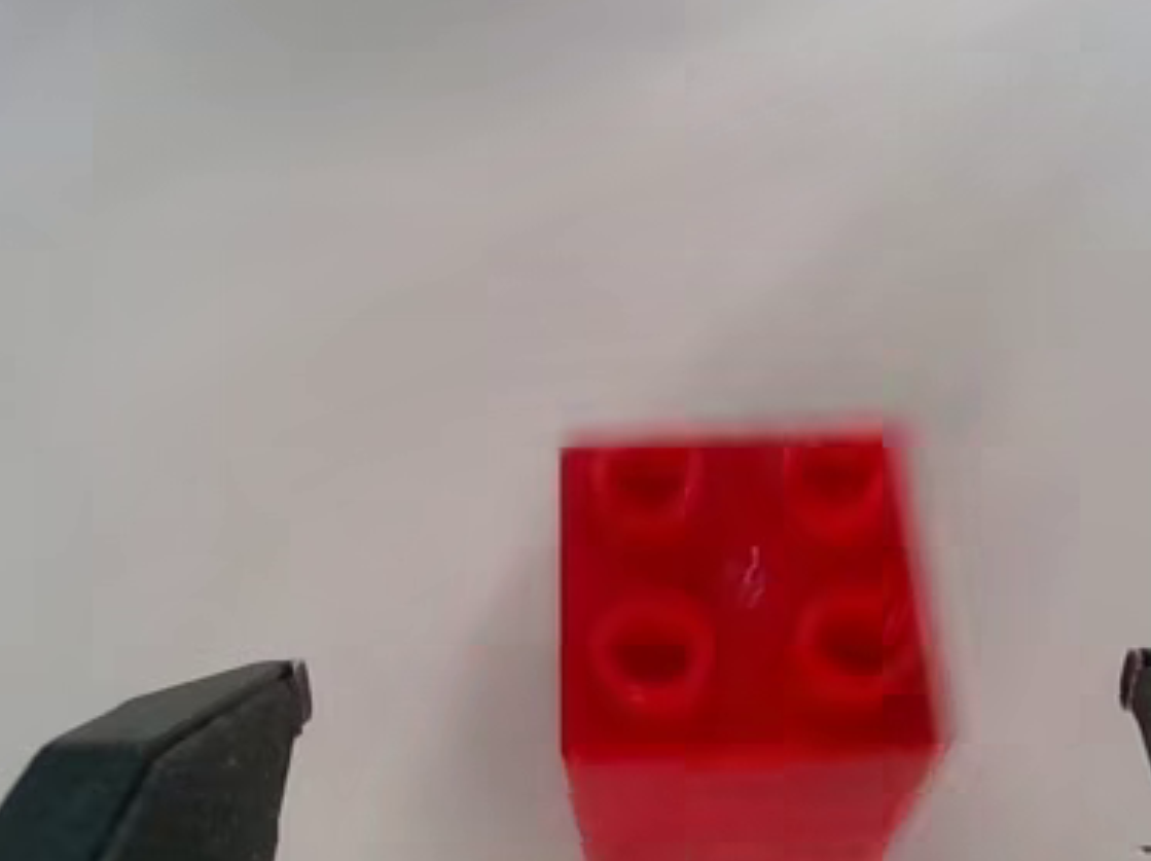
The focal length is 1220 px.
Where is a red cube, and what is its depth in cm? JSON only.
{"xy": [751, 674], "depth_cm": 10.9}
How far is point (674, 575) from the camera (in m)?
0.113
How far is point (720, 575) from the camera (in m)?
0.113
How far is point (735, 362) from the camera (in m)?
0.169
